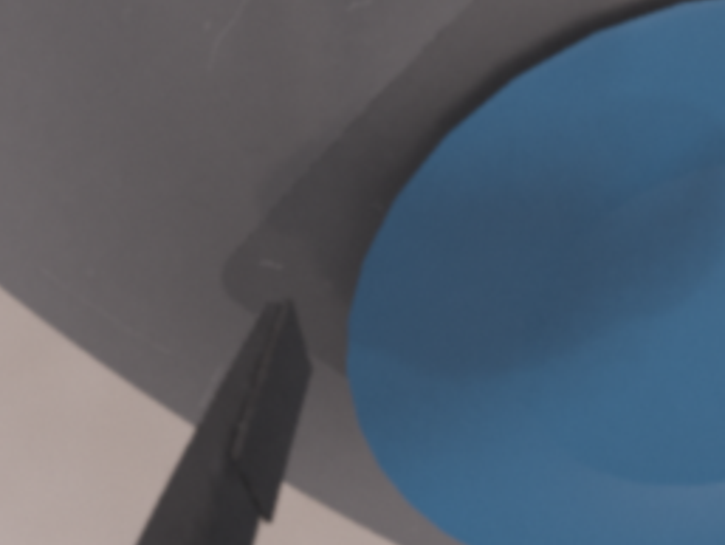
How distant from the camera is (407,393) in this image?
215mm

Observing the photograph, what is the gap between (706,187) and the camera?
17.6 centimetres

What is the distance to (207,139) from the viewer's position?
0.633 ft

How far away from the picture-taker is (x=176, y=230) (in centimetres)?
21.0

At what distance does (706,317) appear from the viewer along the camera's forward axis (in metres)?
0.20

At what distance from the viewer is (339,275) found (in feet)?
0.69

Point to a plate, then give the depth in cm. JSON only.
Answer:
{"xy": [701, 286], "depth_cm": 19.4}

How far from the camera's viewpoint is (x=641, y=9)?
0.517 feet
